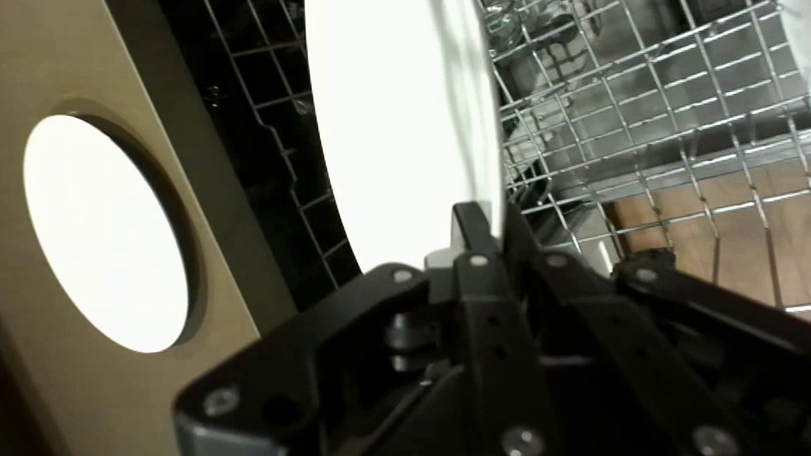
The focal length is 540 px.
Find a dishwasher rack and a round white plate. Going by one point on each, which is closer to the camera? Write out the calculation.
Dishwasher rack: at (657, 104), depth ≈ 50.7 cm
Round white plate: at (99, 219), depth ≈ 41.8 cm
Comparison: 41.8 < 50.7
Closer to the camera: round white plate
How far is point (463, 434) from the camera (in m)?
0.080
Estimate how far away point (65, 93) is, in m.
0.422
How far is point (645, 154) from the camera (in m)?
0.526
